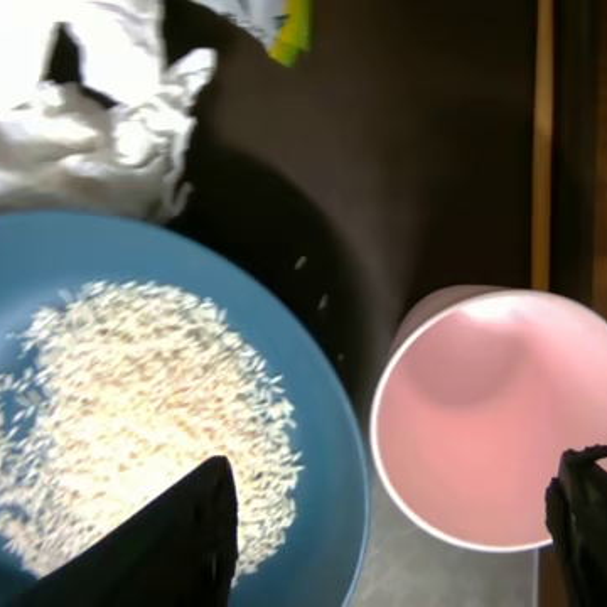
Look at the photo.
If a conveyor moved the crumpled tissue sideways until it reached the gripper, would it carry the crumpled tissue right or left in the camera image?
right
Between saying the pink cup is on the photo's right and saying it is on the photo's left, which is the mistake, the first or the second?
the second
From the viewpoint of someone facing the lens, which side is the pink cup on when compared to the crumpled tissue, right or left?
left
